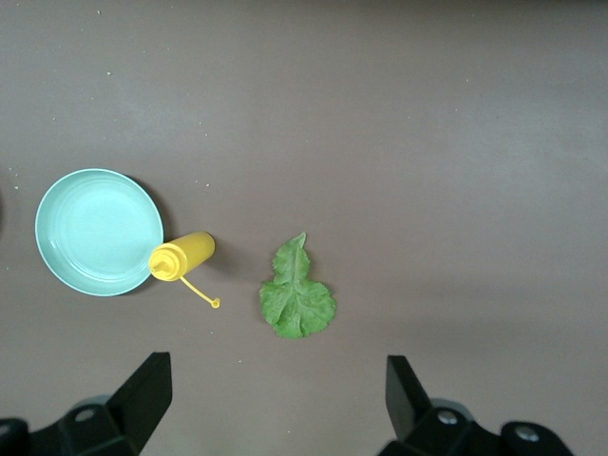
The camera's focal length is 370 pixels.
- From this vantage point, how far off is the lettuce @ (298,293) (metres)?
- 0.583 metres
